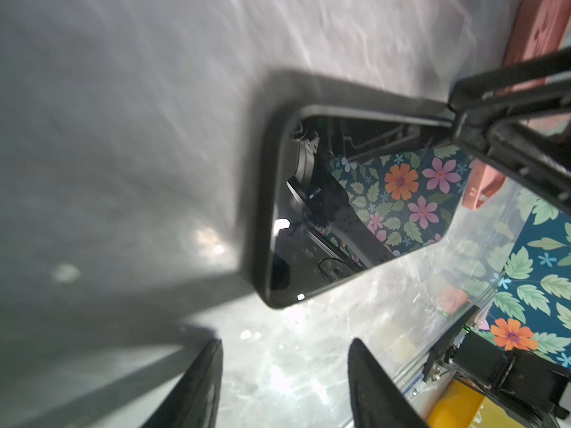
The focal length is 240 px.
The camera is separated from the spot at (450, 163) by 5.1 in.
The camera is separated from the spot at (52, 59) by 1.8 in.
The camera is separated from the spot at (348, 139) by 3.7 in.
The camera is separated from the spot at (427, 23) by 4.2 in.
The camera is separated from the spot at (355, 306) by 6.4 in.
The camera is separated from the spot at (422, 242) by 5.8 in.
